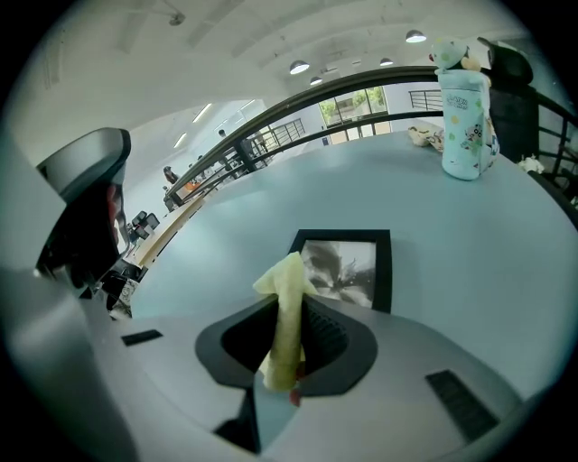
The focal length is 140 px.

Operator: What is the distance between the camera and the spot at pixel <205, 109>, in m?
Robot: 3.377 metres
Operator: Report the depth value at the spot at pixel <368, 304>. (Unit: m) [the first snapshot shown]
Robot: 0.090 metres
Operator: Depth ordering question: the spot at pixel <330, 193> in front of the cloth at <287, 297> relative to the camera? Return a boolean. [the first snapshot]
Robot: False
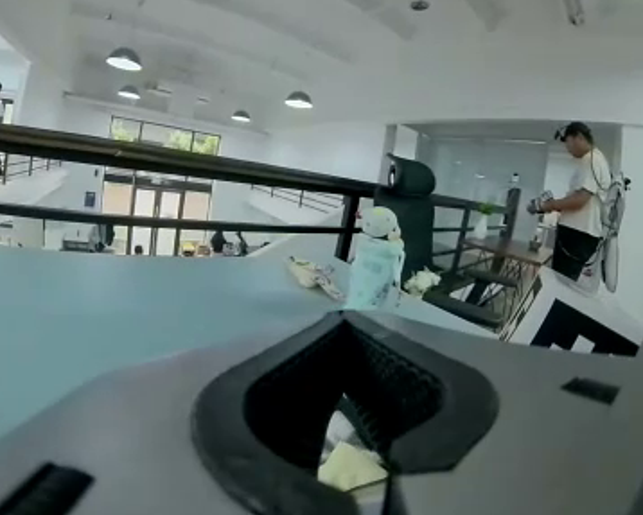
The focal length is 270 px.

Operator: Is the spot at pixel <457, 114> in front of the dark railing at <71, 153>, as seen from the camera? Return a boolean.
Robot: False
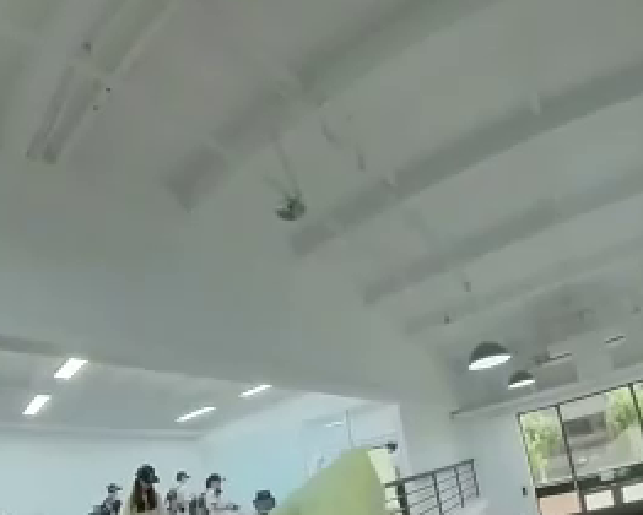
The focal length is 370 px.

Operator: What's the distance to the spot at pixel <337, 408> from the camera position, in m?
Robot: 5.288 metres
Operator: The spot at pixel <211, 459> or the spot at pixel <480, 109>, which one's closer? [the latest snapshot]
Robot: The spot at pixel <480, 109>
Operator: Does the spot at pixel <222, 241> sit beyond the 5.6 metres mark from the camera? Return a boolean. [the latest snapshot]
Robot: False
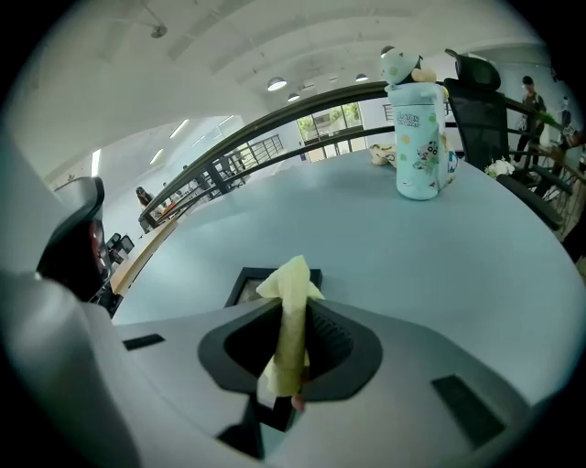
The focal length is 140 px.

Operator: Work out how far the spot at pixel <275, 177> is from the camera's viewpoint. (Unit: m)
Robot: 0.528 metres
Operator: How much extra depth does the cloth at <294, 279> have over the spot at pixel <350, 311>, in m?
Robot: 0.027 metres
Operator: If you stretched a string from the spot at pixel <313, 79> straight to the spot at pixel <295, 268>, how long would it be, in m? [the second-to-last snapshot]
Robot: 2.056 metres
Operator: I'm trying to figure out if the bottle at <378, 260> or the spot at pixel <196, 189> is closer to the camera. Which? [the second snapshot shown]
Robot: The bottle at <378, 260>
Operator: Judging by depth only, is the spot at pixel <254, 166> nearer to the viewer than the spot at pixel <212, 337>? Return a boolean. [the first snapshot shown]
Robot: False
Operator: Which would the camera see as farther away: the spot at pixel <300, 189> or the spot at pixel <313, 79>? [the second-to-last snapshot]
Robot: The spot at pixel <300, 189>
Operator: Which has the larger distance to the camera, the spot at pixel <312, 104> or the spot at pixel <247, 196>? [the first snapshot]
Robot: The spot at pixel <312, 104>
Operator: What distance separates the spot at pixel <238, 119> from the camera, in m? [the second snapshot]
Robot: 5.834 metres
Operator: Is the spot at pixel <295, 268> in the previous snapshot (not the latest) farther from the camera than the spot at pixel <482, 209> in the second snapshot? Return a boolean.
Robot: True
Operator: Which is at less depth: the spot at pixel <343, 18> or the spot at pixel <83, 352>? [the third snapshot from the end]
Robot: The spot at pixel <83, 352>
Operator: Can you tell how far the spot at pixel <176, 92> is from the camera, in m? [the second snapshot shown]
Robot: 4.891 metres
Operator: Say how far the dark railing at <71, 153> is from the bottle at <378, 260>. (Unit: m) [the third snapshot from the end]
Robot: 0.784 metres
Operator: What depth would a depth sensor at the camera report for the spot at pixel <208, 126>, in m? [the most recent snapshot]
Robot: 3.682 metres
